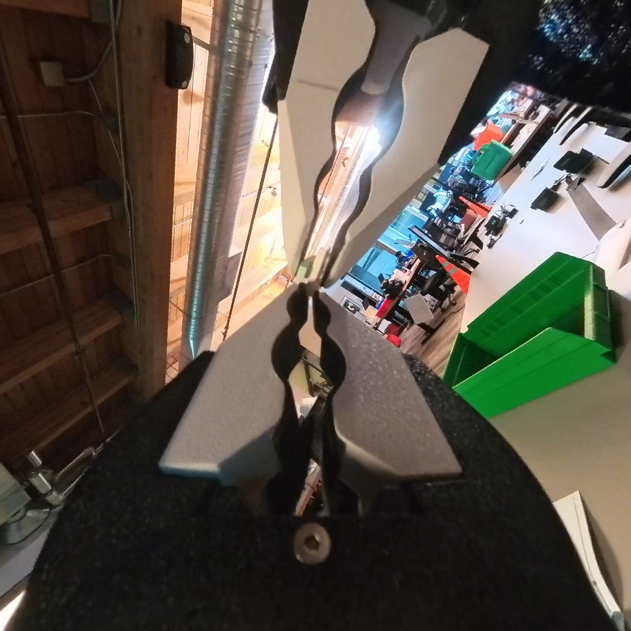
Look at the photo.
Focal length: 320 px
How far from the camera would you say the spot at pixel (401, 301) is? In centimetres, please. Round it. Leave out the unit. 493
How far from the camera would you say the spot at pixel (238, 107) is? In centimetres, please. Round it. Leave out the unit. 227
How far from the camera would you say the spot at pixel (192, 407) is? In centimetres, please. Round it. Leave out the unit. 8
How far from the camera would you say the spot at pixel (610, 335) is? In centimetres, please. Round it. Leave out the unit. 45
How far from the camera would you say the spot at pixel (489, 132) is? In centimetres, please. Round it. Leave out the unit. 421
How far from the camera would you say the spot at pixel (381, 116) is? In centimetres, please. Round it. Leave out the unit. 13
